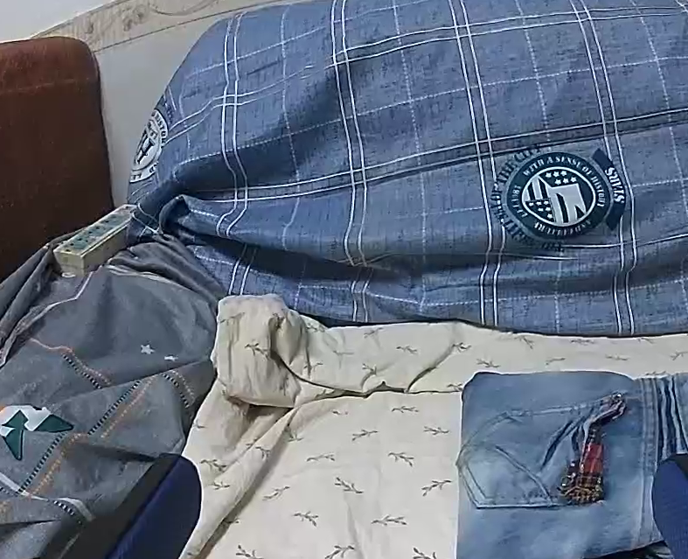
1. Depth reading at the point at <530, 319> in centimetres? Just the number.
57.2
2. Is the point at <578, 275> at a shallower depth than the point at <151, 263>?
yes
3. Say which is more distant from the camera: the point at <453, 415> or the point at <500, 495>.
point at <453, 415>
